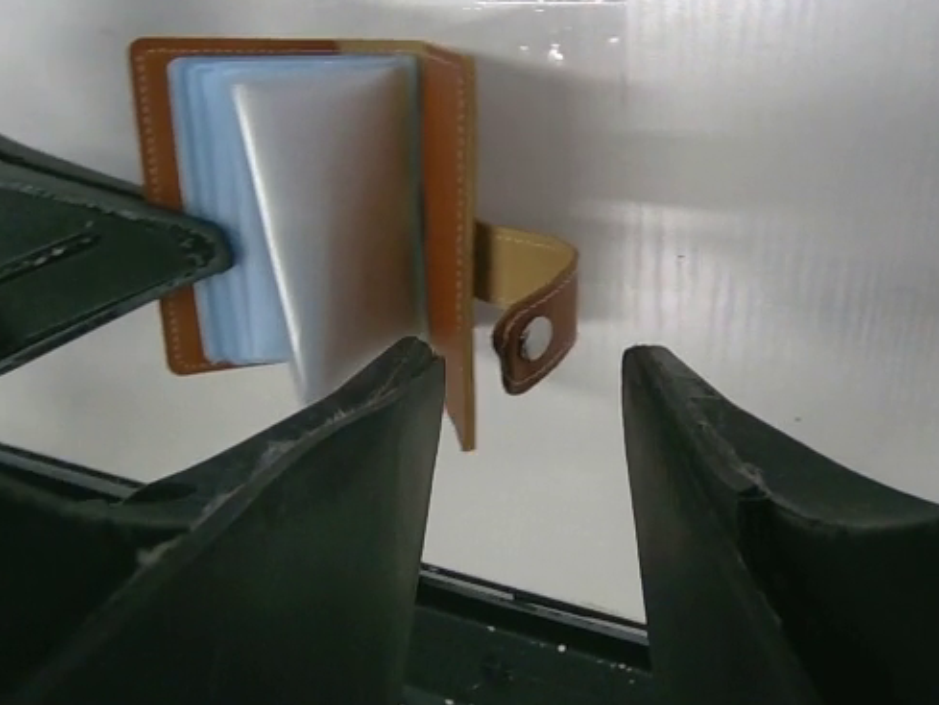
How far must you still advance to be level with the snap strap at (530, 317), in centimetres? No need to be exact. 4
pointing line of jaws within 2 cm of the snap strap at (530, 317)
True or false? False
